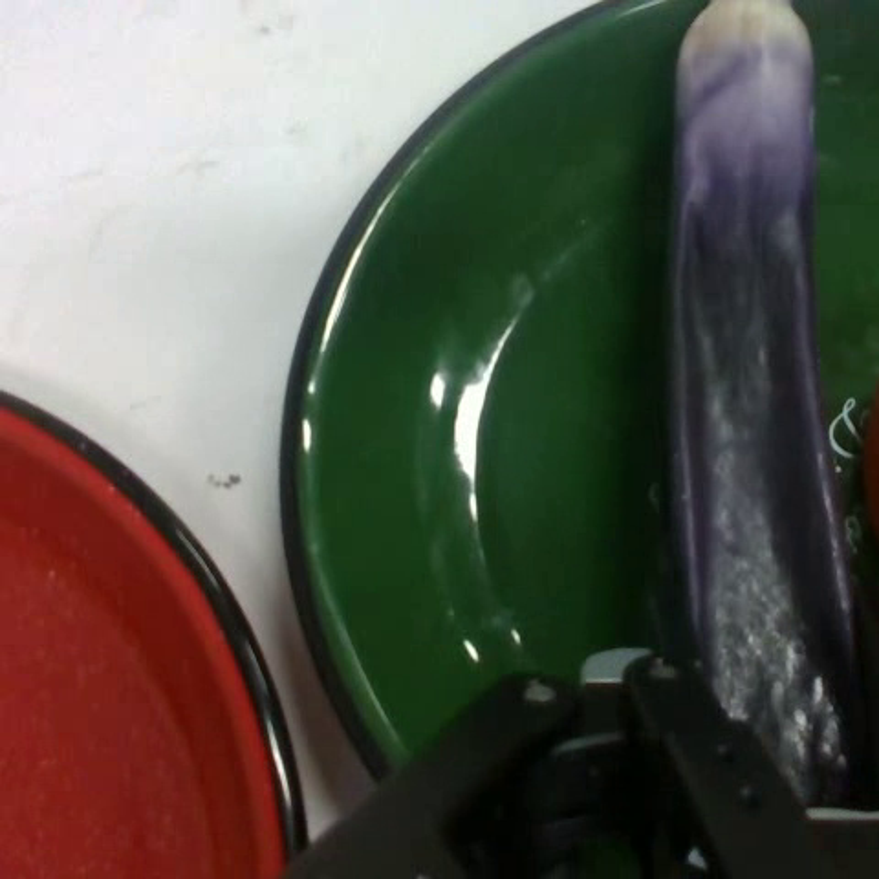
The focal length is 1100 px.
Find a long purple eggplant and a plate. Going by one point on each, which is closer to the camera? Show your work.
Long purple eggplant: pixel (755, 504), depth ≈ 18.1 cm
Plate: pixel (473, 449), depth ≈ 24.4 cm
Depths: 18.1 < 24.4
Answer: long purple eggplant
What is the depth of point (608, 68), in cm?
24.9
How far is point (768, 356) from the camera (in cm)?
19.1
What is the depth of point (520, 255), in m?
0.25
